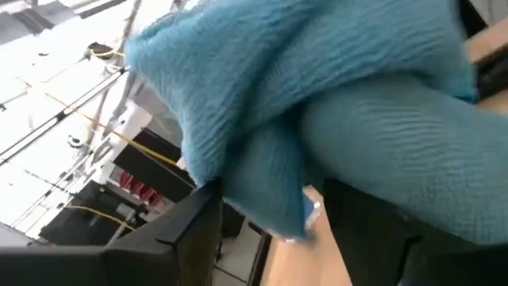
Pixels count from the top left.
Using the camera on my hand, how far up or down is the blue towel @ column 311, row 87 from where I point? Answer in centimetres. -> Up by 4.5 cm
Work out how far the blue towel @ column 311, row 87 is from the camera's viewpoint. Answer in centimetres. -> 8.0 cm
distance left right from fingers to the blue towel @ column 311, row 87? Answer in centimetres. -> Right by 0.7 cm
